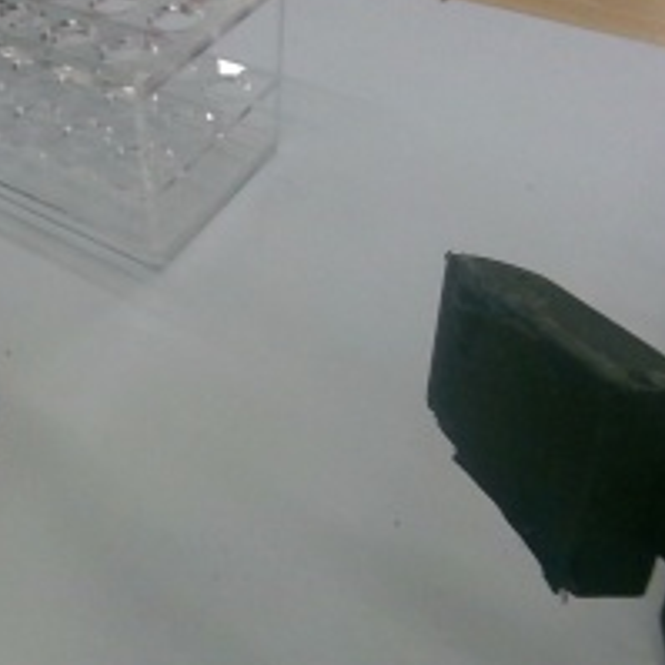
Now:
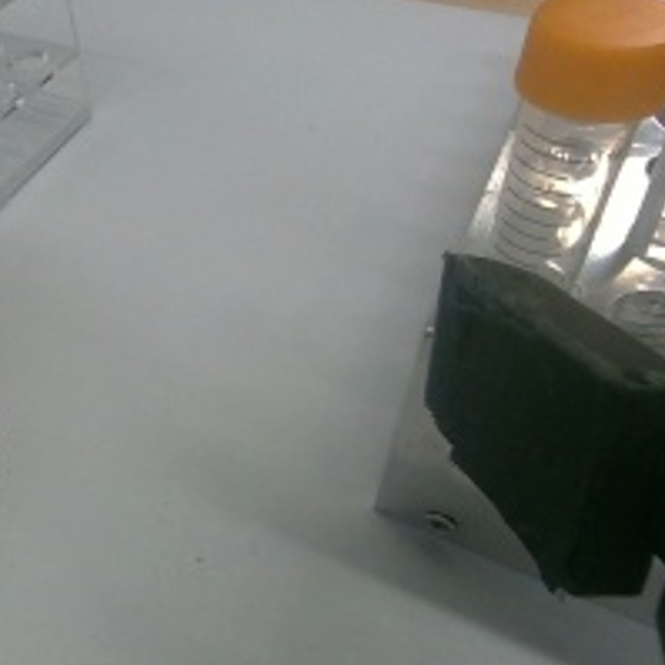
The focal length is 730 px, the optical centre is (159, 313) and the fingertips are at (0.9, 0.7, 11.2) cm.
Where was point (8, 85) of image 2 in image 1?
[205, 114]
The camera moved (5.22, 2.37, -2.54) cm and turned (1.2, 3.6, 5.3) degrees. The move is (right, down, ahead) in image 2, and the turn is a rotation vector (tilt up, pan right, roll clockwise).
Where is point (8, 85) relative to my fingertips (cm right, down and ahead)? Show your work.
Same point in image 1: (205, 114)
Lens distortion: small
Without the rotation = (205, 114) rotated by (-1.2, -3.6, -5.3) degrees = (141, 129)
Parallax in x = 141 - 8 = 133 px
Pixels from centre = 141 - 159 = -18 px
Depth = (focal length * move right - pixels from centre * move ahead) / parallax = (730 * 5.22 - (-18) * (-2.54)) / 133 = (3810.6 - 45.72) / 133 = 3764.88 / 133 = 28.3 cm
Right of the camera = (x - centre x) * depth / focal length = (8 - 159) * 28.3 / 730 = -5.9 cm
Down from the camera = (y - centre y) * depth / focal length = (85 - 313) * 28.3 / 730 = -8.8 cm
Offset = (right, down, depth) - fingertips = (-5.9, -8.8, 28.3) - (0.9, 0.7, 11.2) = (-6.8, -9.5, 17.1) cm
Between the fingers? no
